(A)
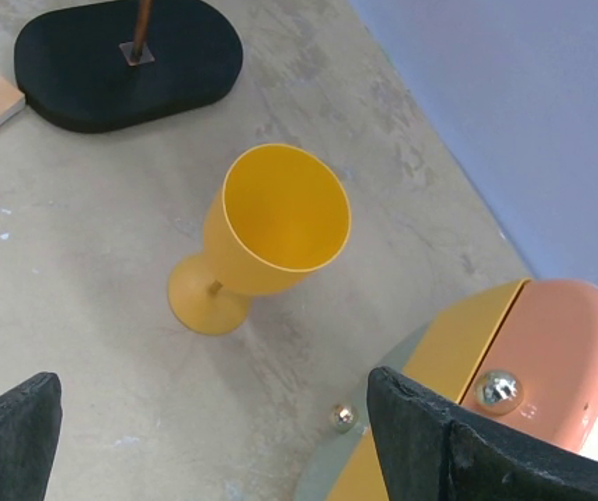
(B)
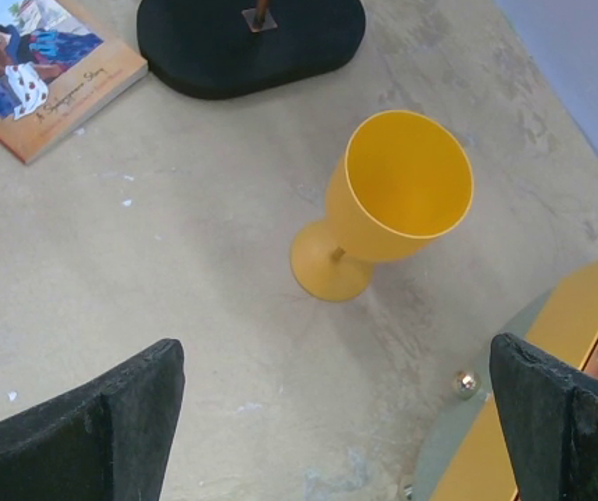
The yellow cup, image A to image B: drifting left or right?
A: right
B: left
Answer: A
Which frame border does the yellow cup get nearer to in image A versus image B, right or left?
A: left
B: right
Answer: A
